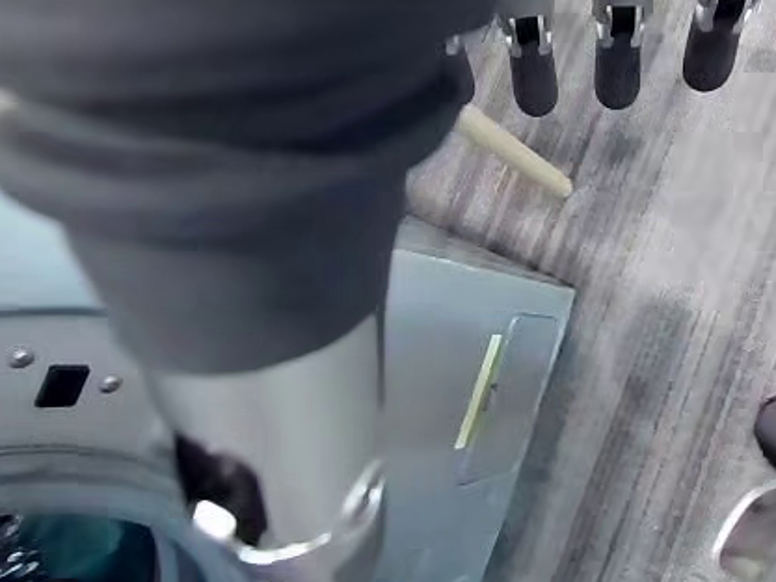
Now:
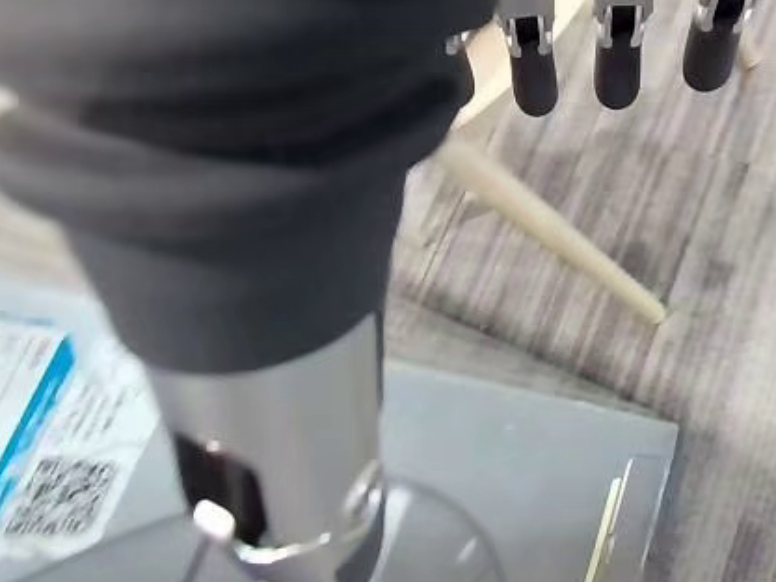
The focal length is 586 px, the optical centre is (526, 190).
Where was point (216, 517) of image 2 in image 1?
on the gripper
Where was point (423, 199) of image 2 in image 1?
hidden
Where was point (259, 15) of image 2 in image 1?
on the gripper
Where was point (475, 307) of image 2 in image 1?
hidden
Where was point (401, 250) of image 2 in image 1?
hidden
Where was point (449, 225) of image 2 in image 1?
hidden
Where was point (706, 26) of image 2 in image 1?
on the gripper
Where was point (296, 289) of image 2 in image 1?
on the gripper
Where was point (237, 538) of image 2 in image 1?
on the gripper
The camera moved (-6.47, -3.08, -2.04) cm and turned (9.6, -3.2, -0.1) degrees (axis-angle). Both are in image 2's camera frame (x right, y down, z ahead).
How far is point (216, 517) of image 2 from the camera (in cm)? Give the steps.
In image 1: it moves with the camera, so can't triangulate
Depth ≈ 7.4 cm
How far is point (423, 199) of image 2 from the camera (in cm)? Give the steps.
In image 1: hidden, so can't triangulate
Depth ≈ 87.7 cm
